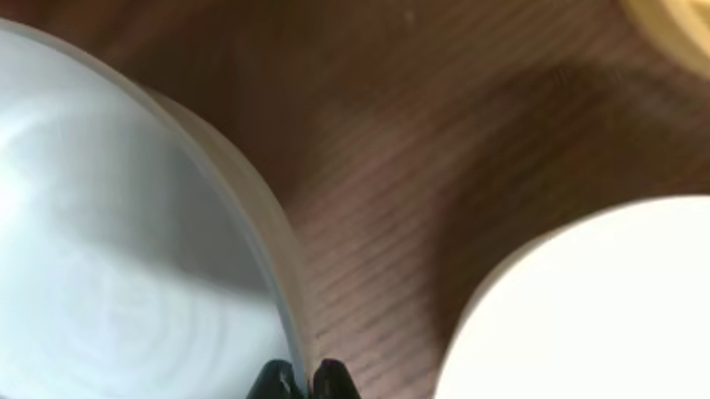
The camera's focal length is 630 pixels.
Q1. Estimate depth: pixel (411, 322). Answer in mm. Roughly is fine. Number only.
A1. 199

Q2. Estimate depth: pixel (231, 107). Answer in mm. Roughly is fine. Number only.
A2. 192

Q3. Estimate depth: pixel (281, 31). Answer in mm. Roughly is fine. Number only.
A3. 190

